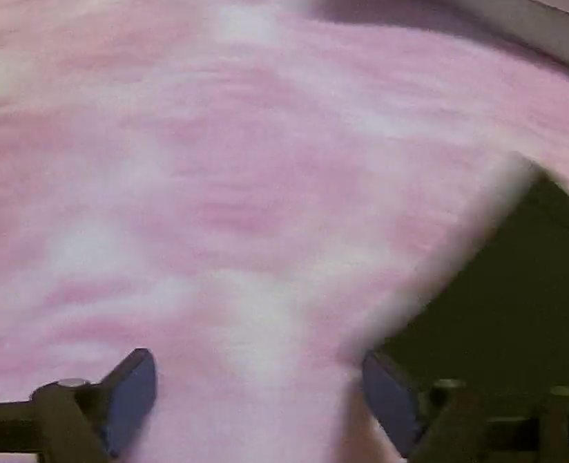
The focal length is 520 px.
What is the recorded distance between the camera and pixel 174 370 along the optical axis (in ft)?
0.537

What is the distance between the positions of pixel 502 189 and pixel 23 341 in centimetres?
21.6

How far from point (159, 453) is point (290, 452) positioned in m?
0.041

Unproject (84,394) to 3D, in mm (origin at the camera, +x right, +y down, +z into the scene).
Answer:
(-42, 34, 98)

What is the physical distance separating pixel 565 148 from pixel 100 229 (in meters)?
0.241

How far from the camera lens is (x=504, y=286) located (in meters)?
0.192

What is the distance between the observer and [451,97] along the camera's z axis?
267 mm

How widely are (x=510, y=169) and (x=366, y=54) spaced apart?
108 mm

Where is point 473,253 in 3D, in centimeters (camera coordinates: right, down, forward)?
(7.8, 0.9, 20.1)

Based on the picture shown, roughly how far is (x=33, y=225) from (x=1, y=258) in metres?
0.020

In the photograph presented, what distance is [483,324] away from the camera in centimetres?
17.8

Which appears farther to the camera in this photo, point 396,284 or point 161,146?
point 161,146

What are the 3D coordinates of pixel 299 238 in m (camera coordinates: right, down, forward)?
(0.006, 0.003, 0.201)

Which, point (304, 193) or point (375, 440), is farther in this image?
point (304, 193)

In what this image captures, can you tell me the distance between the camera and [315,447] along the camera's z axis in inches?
5.99

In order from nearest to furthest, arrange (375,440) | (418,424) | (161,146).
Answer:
(418,424)
(375,440)
(161,146)

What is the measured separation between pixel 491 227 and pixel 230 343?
122 mm

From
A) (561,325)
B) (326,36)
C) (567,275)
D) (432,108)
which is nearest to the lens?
(561,325)

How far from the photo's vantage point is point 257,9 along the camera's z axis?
1.008 feet

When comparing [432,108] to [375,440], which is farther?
[432,108]

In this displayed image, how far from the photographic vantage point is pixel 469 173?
0.232 meters

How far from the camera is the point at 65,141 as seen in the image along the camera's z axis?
22.4 centimetres

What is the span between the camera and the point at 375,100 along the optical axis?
25.9cm
